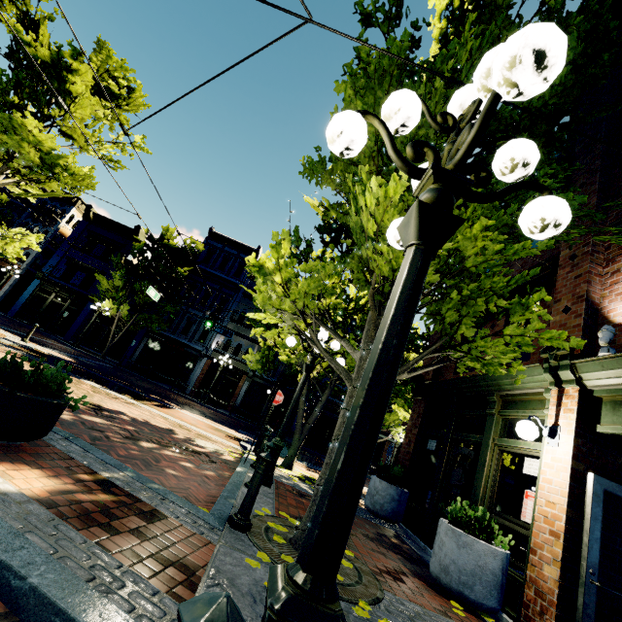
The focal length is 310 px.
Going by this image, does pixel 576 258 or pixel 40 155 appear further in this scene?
pixel 40 155

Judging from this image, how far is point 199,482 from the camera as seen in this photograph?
527 cm

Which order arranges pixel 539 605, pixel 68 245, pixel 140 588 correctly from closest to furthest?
pixel 140 588, pixel 539 605, pixel 68 245

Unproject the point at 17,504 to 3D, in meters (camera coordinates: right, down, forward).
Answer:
(-2.27, 1.51, 2.41)

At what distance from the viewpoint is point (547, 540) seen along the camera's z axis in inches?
170

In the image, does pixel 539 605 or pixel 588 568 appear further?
pixel 539 605

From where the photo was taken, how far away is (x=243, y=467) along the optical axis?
6992 millimetres

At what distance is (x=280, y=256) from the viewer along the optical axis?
4660 mm

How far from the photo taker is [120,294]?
22.2m

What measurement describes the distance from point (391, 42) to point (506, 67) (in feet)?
14.2

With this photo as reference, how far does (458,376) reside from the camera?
8.59 metres

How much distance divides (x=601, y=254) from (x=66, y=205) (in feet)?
124

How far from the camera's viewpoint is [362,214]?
368 centimetres

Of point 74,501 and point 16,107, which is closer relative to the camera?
point 74,501

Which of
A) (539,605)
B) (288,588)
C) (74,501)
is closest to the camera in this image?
(288,588)

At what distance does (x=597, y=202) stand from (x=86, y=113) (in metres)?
13.6

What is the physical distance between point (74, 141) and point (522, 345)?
13.5 meters

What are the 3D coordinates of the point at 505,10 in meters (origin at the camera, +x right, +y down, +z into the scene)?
(2.22, -3.42, 3.54)

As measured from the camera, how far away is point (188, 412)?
14.0 metres

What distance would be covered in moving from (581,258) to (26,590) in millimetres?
8068

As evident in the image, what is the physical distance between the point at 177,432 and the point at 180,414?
4096 mm

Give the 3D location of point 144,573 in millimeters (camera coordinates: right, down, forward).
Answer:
(-1235, 1948, 2305)

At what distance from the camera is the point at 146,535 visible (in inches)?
111
